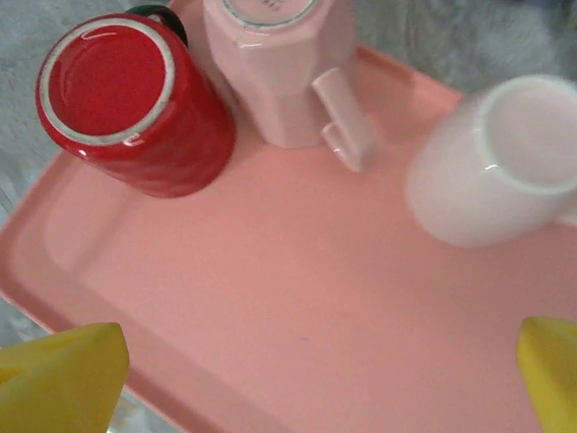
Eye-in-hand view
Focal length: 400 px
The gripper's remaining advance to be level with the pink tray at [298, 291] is 5.2 inches.
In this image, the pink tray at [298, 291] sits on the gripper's left.
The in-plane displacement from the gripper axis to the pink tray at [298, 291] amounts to 0.5 inches left and 3.7 inches down.
